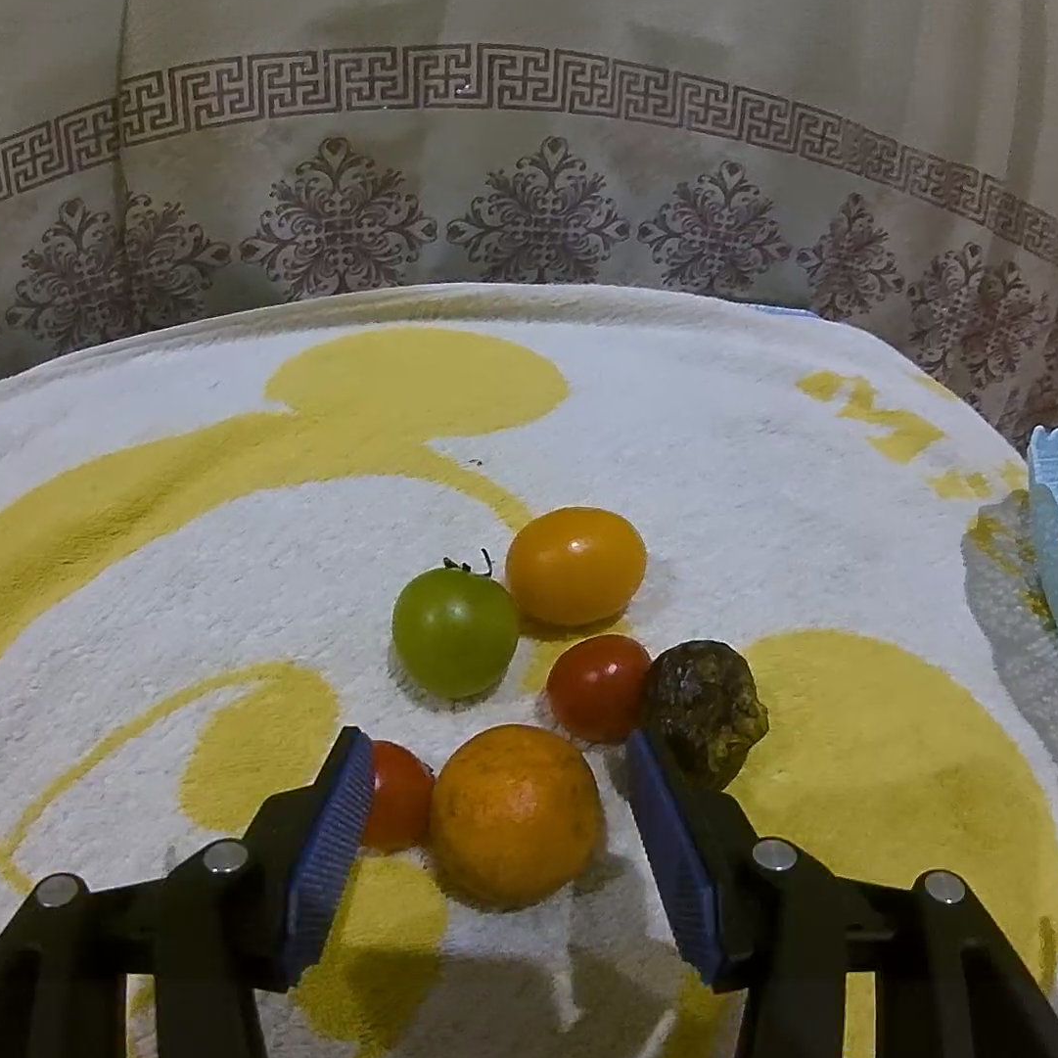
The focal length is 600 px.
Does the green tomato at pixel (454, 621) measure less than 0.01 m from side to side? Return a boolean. false
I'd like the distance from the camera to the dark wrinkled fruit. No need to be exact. 0.13 m
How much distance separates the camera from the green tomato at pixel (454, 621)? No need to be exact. 0.15 m
